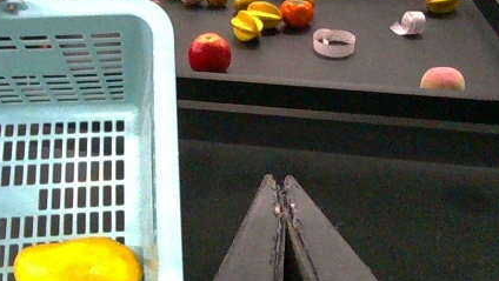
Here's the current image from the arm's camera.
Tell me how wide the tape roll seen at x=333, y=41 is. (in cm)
9.9
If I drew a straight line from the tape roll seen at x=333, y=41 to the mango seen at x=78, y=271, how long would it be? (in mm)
839
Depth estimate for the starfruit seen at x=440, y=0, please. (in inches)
49.9
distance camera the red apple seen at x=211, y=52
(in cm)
100.3
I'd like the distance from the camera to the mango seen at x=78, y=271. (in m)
0.440
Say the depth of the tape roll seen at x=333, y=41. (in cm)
112.8
